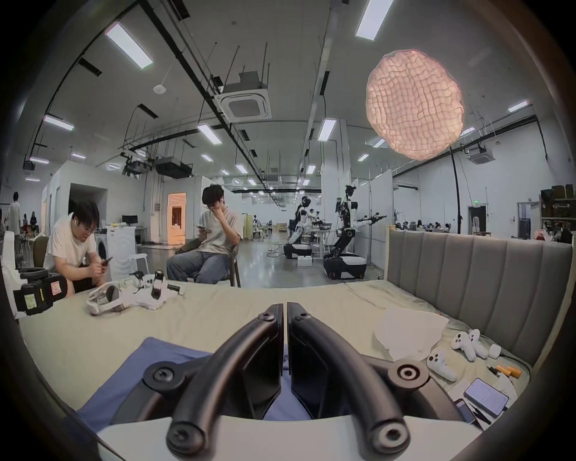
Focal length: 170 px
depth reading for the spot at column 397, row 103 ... 0.8 meters.
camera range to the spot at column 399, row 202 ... 7.7 meters.
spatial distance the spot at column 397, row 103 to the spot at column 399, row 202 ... 8.5 meters.
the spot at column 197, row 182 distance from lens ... 6.6 meters.
